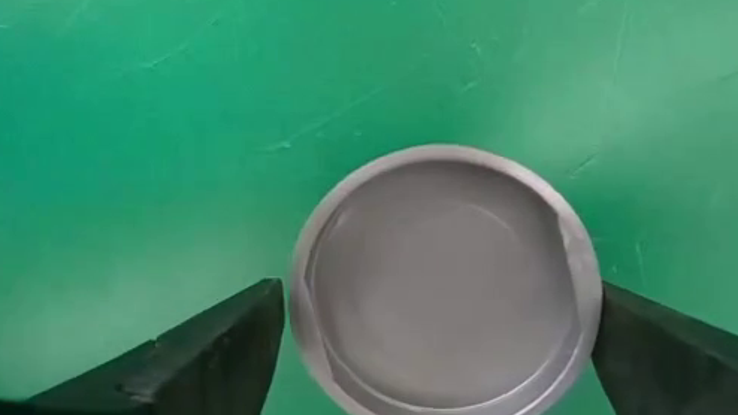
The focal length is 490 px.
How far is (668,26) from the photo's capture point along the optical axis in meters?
0.111

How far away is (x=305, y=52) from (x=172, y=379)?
8.9 centimetres

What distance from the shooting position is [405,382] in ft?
0.354

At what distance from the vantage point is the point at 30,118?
140mm

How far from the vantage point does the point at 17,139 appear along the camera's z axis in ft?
0.466

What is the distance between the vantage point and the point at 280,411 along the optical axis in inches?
5.74

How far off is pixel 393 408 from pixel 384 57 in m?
0.084

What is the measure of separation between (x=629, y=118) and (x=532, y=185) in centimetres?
4.3

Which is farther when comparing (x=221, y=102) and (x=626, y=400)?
(x=221, y=102)

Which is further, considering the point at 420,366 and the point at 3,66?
the point at 3,66

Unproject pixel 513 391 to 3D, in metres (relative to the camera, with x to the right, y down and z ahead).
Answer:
(0.032, 0.040, 0.104)

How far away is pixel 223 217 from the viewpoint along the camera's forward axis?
137 millimetres

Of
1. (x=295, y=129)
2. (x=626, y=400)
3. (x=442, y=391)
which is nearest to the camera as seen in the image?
(x=626, y=400)

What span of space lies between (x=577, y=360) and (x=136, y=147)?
124mm

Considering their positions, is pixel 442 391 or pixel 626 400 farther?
pixel 442 391

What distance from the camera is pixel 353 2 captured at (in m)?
0.122

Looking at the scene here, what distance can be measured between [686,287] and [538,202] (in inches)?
2.23

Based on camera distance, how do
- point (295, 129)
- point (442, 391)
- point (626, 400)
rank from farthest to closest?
point (295, 129) → point (442, 391) → point (626, 400)

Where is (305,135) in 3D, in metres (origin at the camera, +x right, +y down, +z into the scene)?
(-0.017, -0.019, 0.130)

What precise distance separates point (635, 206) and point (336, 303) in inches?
3.10

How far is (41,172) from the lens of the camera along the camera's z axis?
143mm

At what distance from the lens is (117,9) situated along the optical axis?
13.1 cm

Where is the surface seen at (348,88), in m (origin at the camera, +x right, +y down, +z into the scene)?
(-0.005, -0.031, 0.126)
